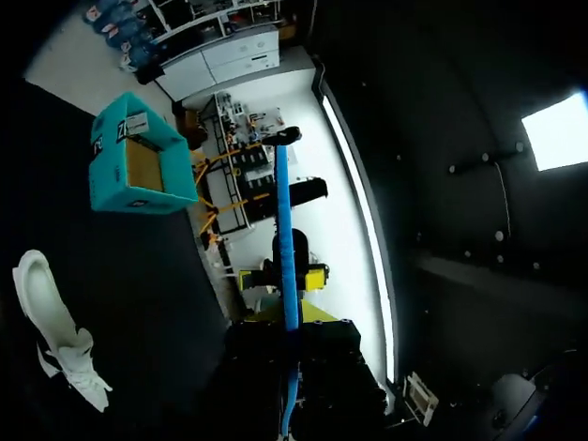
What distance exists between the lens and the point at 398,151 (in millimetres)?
2758

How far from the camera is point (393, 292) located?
116.09 inches

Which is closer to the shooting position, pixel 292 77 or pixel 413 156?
pixel 413 156

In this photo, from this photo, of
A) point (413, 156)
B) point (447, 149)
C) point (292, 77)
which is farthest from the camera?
point (292, 77)

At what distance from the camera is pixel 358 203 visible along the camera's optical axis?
129.30 inches

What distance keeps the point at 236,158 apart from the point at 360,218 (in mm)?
2293

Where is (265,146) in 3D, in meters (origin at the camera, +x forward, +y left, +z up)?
(2.920, 0.437, 1.148)

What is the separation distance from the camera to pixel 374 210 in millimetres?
2959

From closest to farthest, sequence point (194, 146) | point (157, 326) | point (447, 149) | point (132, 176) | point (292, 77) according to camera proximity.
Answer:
point (157, 326) → point (132, 176) → point (447, 149) → point (292, 77) → point (194, 146)

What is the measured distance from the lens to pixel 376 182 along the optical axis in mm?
2968

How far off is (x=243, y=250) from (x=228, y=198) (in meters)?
0.911

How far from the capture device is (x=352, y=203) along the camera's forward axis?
11.050 ft

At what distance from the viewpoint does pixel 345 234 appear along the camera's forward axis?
333.4cm

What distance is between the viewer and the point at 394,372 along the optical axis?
2.868m

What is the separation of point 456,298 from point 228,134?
4.311 meters

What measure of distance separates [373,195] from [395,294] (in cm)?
174.4

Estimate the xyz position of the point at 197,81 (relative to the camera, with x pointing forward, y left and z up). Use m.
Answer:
(2.233, 1.486, 2.167)

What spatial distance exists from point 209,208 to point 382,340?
13.770 ft

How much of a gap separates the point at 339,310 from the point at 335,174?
2.453 metres

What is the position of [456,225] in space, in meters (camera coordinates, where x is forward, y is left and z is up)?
(1.921, -2.089, -0.050)

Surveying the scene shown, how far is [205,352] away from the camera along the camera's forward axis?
23.31 inches

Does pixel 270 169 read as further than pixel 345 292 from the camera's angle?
No

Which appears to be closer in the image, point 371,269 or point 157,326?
point 157,326
